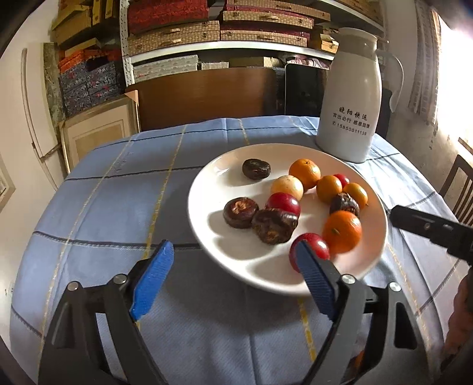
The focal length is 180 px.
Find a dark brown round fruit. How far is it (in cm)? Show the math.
Location: (275, 226)
Edges: (252, 220), (293, 232)
Size in the image = √((293 − 252)² + (232 − 220)²) = 43 px
Physical size ≈ 4.2 cm
Distance from the camera = focal length × physical size / size in the image = 180 × 4.2 / 43 = 17.6 cm
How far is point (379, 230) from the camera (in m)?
0.16
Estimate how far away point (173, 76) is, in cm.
83.7
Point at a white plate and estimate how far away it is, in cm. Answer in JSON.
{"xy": [262, 265], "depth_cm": 16.8}
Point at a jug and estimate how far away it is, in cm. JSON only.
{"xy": [352, 96], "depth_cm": 26.0}
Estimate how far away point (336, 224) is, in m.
0.16
